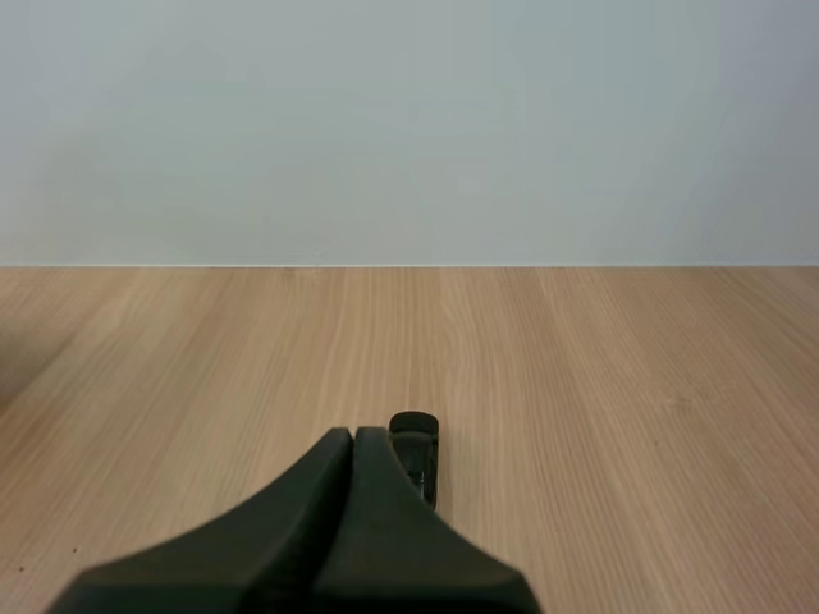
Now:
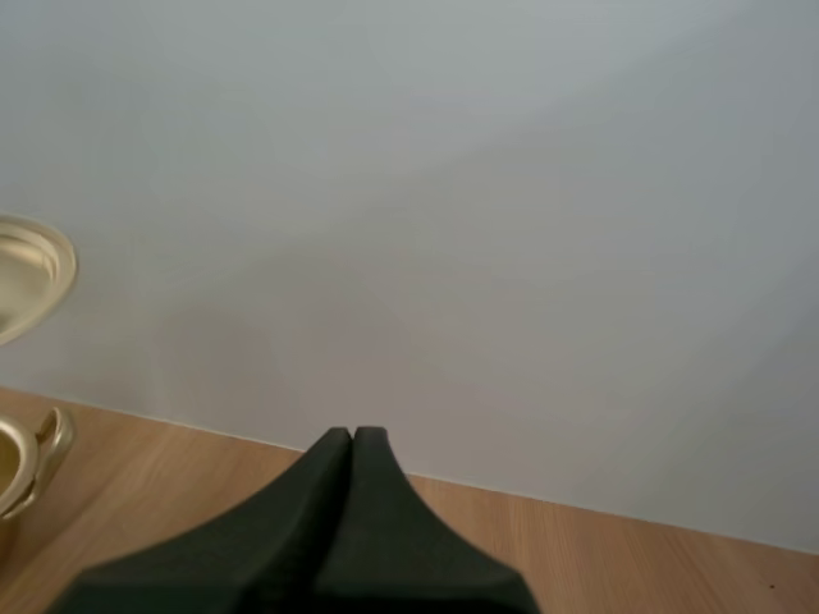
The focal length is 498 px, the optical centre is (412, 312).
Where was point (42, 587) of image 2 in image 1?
[24, 427]
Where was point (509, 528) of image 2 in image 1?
[543, 296]
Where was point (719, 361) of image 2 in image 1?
[786, 25]
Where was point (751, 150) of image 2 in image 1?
out of view
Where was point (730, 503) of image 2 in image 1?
[794, 224]
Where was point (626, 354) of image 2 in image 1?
[660, 46]
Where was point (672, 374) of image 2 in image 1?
[721, 61]
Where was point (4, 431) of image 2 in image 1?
out of view
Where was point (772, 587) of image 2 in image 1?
out of view
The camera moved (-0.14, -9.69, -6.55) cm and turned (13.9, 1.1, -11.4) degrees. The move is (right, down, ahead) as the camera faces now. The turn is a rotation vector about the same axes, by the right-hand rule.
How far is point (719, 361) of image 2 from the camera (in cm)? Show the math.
Match in image 1: (786, 25)
Lens distortion: small
With the camera's turn undone = (786, 25) rotated by (-13.9, -1.1, 11.4) degrees = (775, 239)
Disparity in y = 239 - 361 = -122 px
Pixels from centre = 239 - 312 = -73 px
Depth = (focal length × move down - pixels from centre × move ahead) / disparity = (498 × (-9.69) - (-73) × (-6.55)) / (-122) = (-4825.62 - 478.15) / (-122) = -5303.77 / (-122) = 43.5 cm
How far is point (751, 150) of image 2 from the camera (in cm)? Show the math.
Match in image 1: out of view, so can't triangulate
Depth ≈ 36.1 cm
